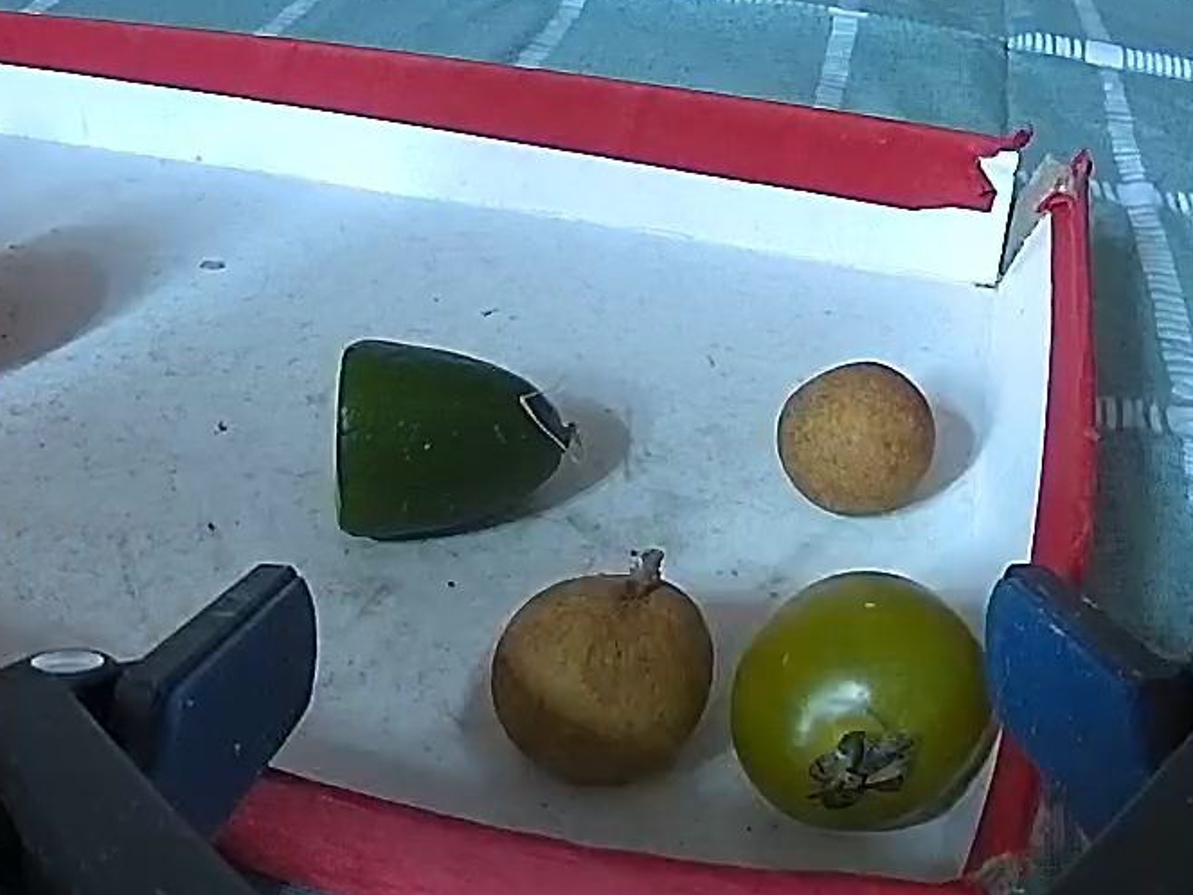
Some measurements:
To bring the green tomato at <861, 697> to the middle of the view, should the image content be dragged left or right? Left
Using pixel coordinates with the origin at the top-left corner, does the green tomato at <861, 697> have a smaller x value than the small brown round fruit at <600, 672>? No
